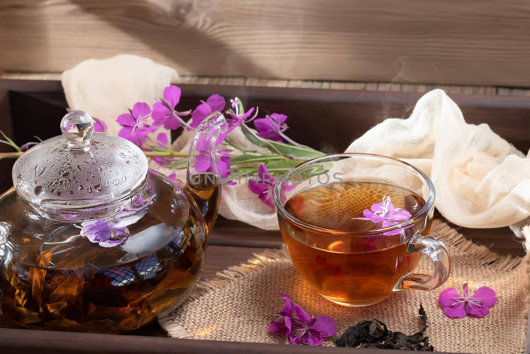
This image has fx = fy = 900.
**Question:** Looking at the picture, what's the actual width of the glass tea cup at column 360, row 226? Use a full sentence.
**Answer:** From the image, the width of the glass tea cup at column 360, row 226 is estimated at 4 in.

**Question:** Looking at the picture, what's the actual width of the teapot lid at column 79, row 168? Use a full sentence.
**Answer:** From the image, the width of the teapot lid at column 79, row 168 is estimated at 3 in.

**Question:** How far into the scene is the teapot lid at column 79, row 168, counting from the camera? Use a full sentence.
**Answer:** The teapot lid at column 79, row 168 sits 19 in from the camera.

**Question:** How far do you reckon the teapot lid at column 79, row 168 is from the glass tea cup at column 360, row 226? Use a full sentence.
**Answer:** The distance of the teapot lid at column 79, row 168 from the glass tea cup at column 360, row 226 is about 7 in.

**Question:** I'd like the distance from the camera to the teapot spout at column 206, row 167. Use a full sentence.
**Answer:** Looking through the camera, the teapot spout at column 206, row 167 is about 22 in away.

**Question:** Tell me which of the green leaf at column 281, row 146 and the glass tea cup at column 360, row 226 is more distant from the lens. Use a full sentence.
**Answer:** From the camera's viewpoint, the farther of the green leaf at column 281, row 146 and the glass tea cup at column 360, row 226 is the green leaf.

